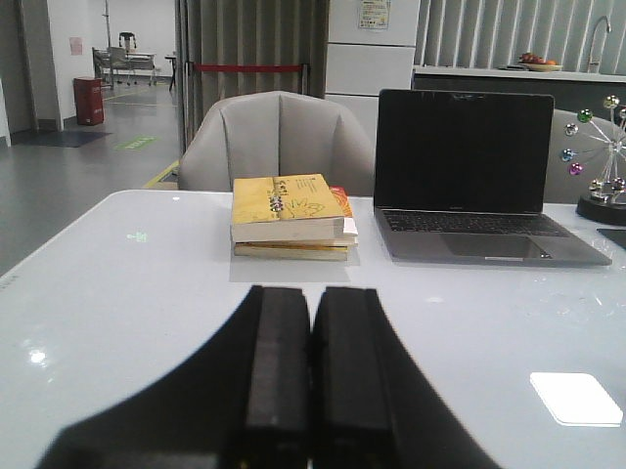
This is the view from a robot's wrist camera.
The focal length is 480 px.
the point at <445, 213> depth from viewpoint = 834 millimeters.
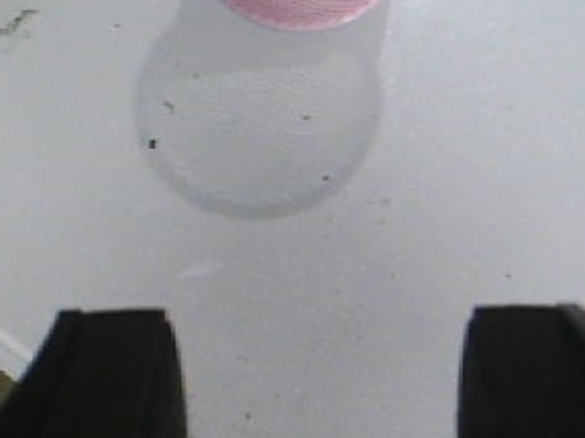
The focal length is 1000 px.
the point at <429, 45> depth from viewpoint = 383 millimeters.
